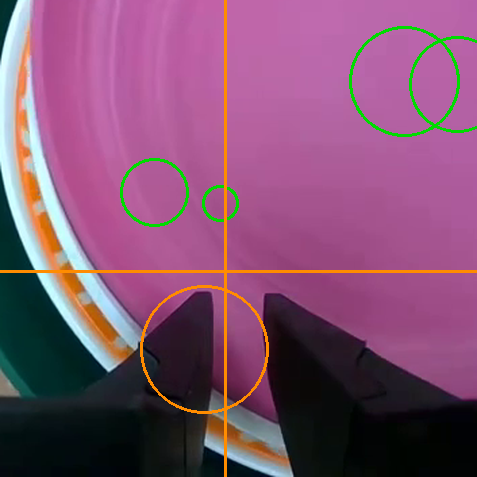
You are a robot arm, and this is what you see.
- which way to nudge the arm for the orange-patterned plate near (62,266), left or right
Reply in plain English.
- Left, I think.
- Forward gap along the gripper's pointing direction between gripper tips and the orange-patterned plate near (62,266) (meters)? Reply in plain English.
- It's 0.008 m.
